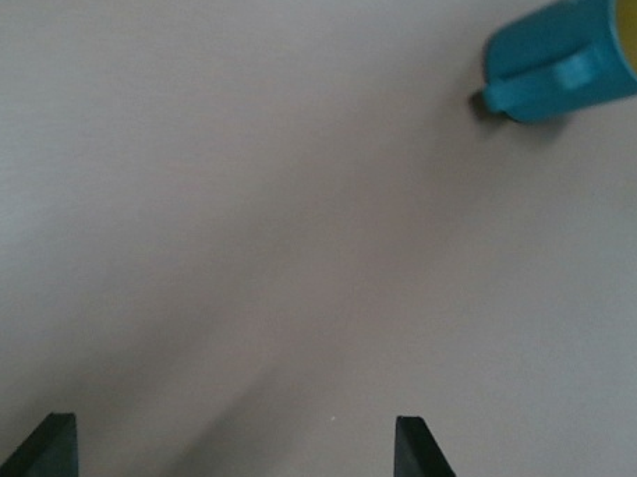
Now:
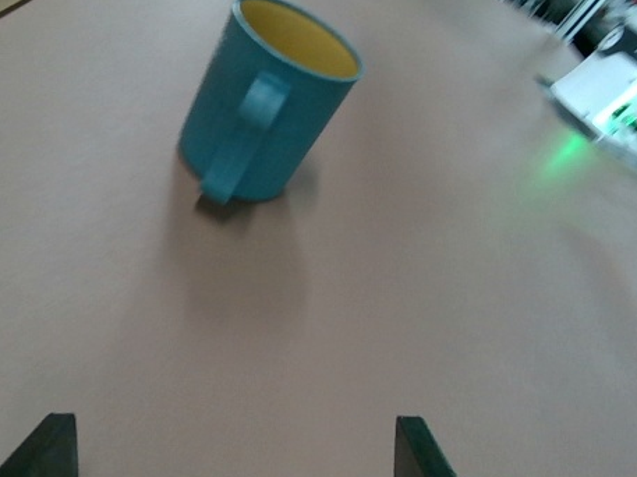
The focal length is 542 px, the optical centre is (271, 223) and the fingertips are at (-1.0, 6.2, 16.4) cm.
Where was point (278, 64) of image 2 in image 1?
[609, 47]
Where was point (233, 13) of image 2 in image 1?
out of view
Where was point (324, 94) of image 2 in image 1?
[624, 88]
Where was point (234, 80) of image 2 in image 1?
[568, 33]
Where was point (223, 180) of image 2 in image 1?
[504, 97]
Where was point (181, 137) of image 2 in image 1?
[493, 37]
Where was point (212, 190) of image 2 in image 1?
[490, 96]
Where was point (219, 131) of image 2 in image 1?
[529, 62]
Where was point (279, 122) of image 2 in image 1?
[579, 89]
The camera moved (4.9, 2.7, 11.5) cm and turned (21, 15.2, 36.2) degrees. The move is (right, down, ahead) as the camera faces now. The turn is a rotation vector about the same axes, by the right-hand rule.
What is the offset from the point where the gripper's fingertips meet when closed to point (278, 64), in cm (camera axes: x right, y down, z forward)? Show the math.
Match in image 1: (609, 47)
Lens distortion: small
Without the rotation = (609, 47) rotated by (-21, -15.2, -36.2) degrees = (341, 151)
Disparity in y = 151 − 64 = 87 px
Pixels from centre = 151 − 223 = -72 px
Depth = (focal length × move down − pixels from centre × move ahead) ÷ disparity = (542 × 2.7 − (-72) × 11.5) ÷ 87 = (1463.4 − (-828)) ÷ 87 = 2291.4 ÷ 87 = 26.3 cm
Right of the camera = (x − centre x) × depth ÷ focal length = (278 − 271) × 26.3 ÷ 542 = 0.3 cm
Down from the camera = (y − centre y) × depth ÷ focal length = (64 − 223) × 26.3 ÷ 542 = -7.7 cm
Offset = (right, down, depth) − fingertips = (0.3, -7.7, 26.3) − (-1.0, 6.2, 16.4) = (1.3, -13.9, 9.9) cm
Between the fingers? no
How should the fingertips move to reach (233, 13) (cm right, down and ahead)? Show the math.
Match in image 1: out of view, so can't triangulate
Depth ≈ 27.8 cm
Right of the camera = (x − centre x) × depth ÷ focal length = (233 − 271) × 27.8 ÷ 542 = -1.9 cm
Down from the camera = (y − centre y) × depth ÷ focal length = (13 − 223) × 27.8 ÷ 542 = -10.8 cm
Offset = (right, down, depth) − fingertips = (-1.9, -10.8, 27.8) − (-1.0, 6.2, 16.4) = (-0.9, -17.0, 11.4) cm
Between the fingers? no
